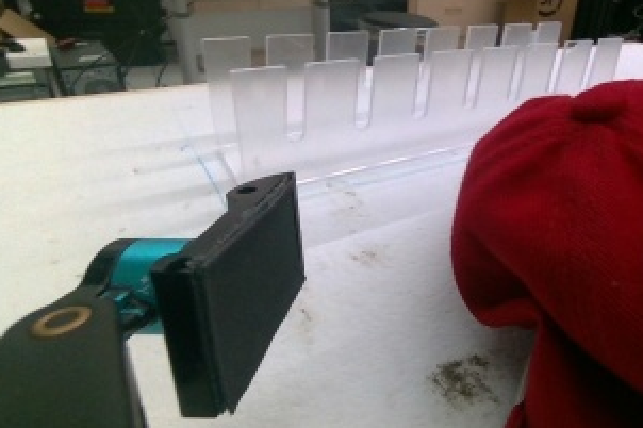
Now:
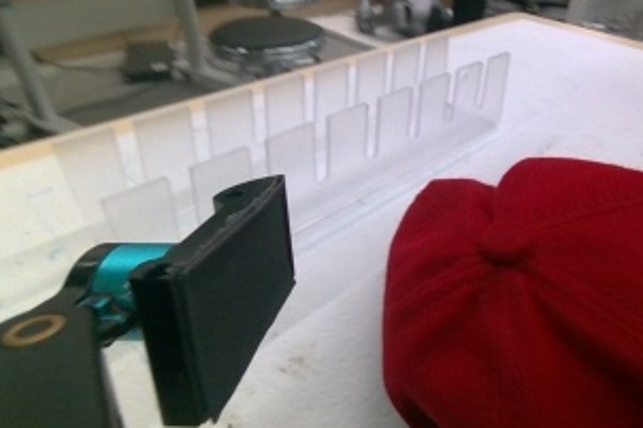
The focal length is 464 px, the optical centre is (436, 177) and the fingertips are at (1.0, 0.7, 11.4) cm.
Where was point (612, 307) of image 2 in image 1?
out of view
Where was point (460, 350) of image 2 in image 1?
[535, 188]
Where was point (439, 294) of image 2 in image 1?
[520, 148]
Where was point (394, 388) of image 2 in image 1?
[460, 234]
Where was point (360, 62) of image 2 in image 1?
[472, 30]
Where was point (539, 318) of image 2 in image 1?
[625, 164]
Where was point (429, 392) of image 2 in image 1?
[495, 221]
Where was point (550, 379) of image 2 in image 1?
[630, 211]
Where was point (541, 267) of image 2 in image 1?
[634, 125]
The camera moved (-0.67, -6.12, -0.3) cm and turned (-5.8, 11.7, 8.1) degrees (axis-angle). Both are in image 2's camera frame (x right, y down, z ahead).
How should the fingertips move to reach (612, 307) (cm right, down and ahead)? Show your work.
In image 1: out of view, so can't triangulate
Depth by eye ≈ 12.7 cm
Right of the camera = (x - centre x) · depth / focal length = (612 - 436) · 12.7 / 464 = 4.8 cm
Down from the camera = (y - centre y) · depth / focal length = (307 - 177) · 12.7 / 464 = 3.6 cm
From the fingertips = (right, down, depth) - fingertips = (4.8, 3.6, 12.7) - (1.0, 0.7, 11.4) = (3.8, 2.9, 1.3) cm
Between the fingers? no
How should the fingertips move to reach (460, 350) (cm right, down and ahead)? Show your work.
In image 1: (535, 188)
Lens distortion: small
With the camera's turn undone = (535, 188) rotated by (5.8, -11.7, -8.1) degrees = (436, 134)
Shift in y = 134 - 350 = -216 px
Pixels from centre = 134 - 177 = -43 px
Depth = (focal length · move down - pixels from centre · move ahead) / shift = (464 · (-6.12) - (-43) · (-0.3)) / (-216) = (-2839.68 - 12.9) / (-216) = -2852.58 / (-216) = 13.2 cm
Right of the camera = (x - centre x) · depth / focal length = (460 - 436) · 13.2 / 464 = 0.7 cm
Down from the camera = (y - centre y) · depth / focal length = (350 - 177) · 13.2 / 464 = 4.9 cm
From the fingertips = (right, down, depth) - fingertips = (0.7, 4.9, 13.2) - (1.0, 0.7, 11.4) = (-0.3, 4.2, 1.8) cm
Between the fingers? no
